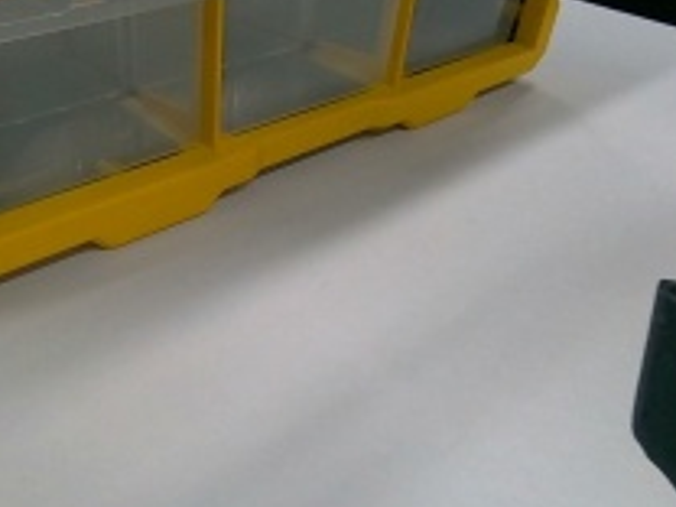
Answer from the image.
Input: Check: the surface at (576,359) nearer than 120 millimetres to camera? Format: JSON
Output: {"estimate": false}
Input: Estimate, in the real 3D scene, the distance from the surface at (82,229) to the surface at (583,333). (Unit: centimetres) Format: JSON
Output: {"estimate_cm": 18.7}
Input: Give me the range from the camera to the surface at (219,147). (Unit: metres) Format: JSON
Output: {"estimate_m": 0.301}
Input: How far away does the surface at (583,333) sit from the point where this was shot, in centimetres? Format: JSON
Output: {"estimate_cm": 27.1}
